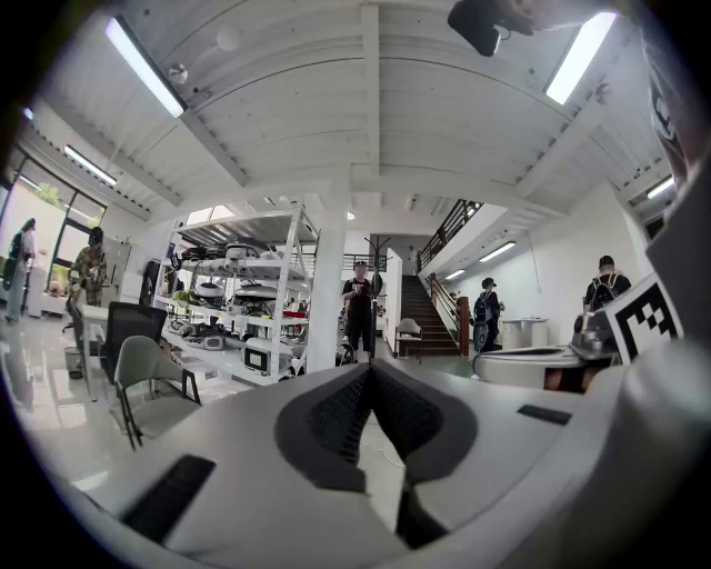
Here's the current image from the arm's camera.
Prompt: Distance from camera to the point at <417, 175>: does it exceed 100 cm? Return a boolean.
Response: True

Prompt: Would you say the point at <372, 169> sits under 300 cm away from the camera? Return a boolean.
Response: True

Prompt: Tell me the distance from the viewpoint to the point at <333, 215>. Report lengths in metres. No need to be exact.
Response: Maybe 1.54 m.

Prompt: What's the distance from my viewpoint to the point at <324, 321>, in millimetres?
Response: Its depth is about 1346 mm.

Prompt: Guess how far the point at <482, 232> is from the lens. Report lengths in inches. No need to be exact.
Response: Its depth is about 104 in.

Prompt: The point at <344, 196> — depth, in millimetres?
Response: I'd estimate 1583 mm.

